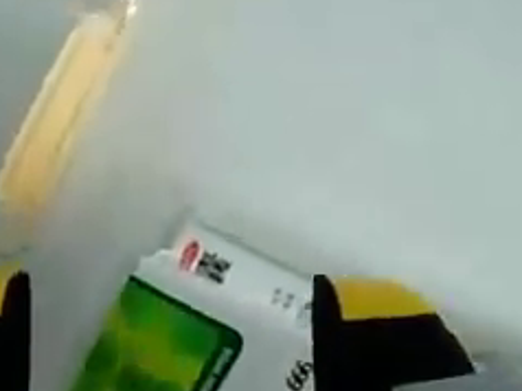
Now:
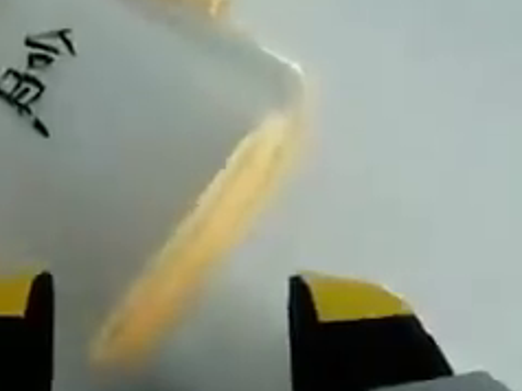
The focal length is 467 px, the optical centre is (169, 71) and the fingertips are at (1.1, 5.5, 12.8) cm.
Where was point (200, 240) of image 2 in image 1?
[54, 105]
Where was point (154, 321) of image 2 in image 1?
[35, 174]
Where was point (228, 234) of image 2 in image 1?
[77, 102]
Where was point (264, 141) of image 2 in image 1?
[92, 35]
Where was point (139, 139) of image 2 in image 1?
[20, 57]
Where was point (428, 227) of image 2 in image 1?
[223, 79]
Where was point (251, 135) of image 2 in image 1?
[77, 29]
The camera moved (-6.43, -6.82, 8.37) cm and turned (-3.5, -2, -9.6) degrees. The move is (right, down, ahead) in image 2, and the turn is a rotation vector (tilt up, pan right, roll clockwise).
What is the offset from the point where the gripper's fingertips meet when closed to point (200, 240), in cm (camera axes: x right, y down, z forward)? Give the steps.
Match in image 1: (54, 105)
Lens distortion: small
Corrected for the turn = (54, 105) rotated by (3.5, 2, 9.6) degrees = (70, 58)
Disparity in y = 58 − 240 = -182 px
Pixels from centre = 58 − 71 = -13 px
Depth = (focal length × move down − pixels from centre × move ahead) / disparity = (467 × (-6.82) − (-13) × 8.37) / (-182) = (-3184.94 − (-108.81)) / (-182) = -3076.13 / (-182) = 16.9 cm
Right of the camera ≈ 1.2 cm
Down from the camera ≈ 6.4 cm
From the fingertips = (right, down, depth) − fingertips = (1.2, 6.4, 16.9) − (1.1, 5.5, 12.8) = (0.1, 0.9, 4.1) cm
Is that point where the fingertips would close? no
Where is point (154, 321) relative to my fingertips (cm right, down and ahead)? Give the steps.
Match in image 1: (35, 174)
Lens distortion: too large to triangulate
Depth by eye ≈ 16.5 cm
Right of the camera ≈ -0.6 cm
Down from the camera ≈ 9.9 cm
From the fingertips = (right, down, depth) − fingertips = (-0.6, 9.9, 16.5) − (1.1, 5.5, 12.8) = (-1.7, 4.4, 3.7) cm
Is that point where the fingertips would close? no
